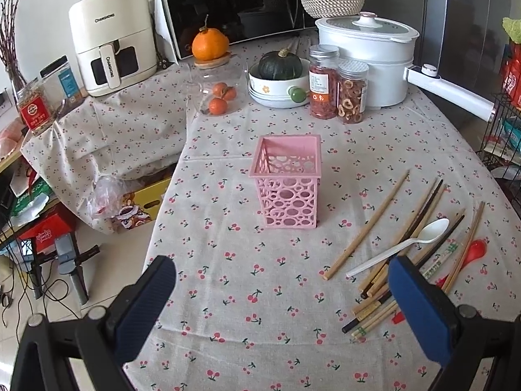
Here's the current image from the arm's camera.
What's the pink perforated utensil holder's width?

7 centimeters

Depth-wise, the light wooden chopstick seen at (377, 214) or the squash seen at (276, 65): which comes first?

The light wooden chopstick

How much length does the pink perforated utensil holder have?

12 centimeters

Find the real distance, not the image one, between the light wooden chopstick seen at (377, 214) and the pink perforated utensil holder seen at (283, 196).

14 centimeters

